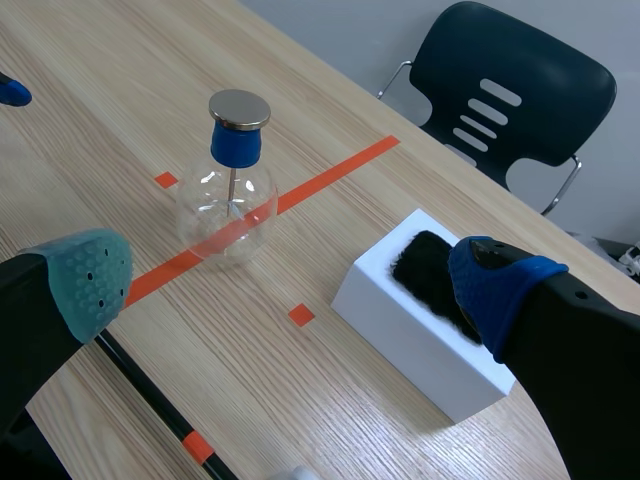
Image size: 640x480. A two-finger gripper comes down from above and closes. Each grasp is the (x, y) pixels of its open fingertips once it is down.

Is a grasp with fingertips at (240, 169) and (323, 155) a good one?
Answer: No

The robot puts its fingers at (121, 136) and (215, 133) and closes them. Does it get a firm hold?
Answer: No

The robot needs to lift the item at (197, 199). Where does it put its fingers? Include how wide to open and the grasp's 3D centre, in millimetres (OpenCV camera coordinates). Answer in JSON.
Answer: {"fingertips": [[194, 143], [278, 154]], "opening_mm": 66, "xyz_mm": [-71, -71, 312]}

